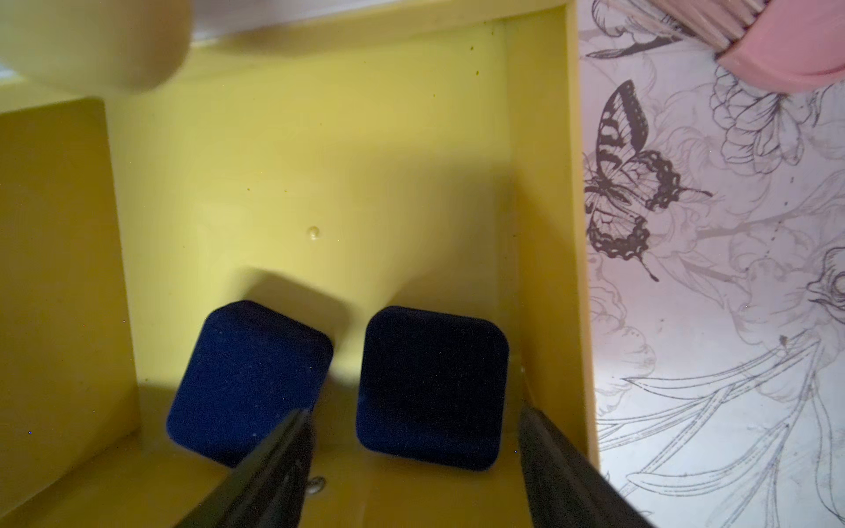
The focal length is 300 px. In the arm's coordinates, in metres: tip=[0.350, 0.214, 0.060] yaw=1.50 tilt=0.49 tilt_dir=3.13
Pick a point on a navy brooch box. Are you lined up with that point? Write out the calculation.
Navy brooch box: at (431, 388)
Going straight down, the gripper lands at: (418, 392)
Error right in the image ~ 0.005 m
Error up in the image ~ 0.002 m
Image right, in the arm's axes = (cos(yaw), sin(yaw)) = (cos(1.50), sin(1.50)) = (0.071, 0.997)
Image up, in the arm's axes = (-sin(yaw), cos(yaw)) = (-0.997, 0.071)
Move = error right * image right + error up * image up = 0.005 * (0.071, 0.997) + 0.002 * (-0.997, 0.071) = (-0.002, 0.005) m
Goal = tip + move = (0.350, 0.214) + (-0.002, 0.005) = (0.348, 0.219) m
Distance to move = sqrt((-0.002)**2 + 0.005**2) = 0.005 m
Lined up (within 0.02 m)? 0.005 < 0.02, so yes
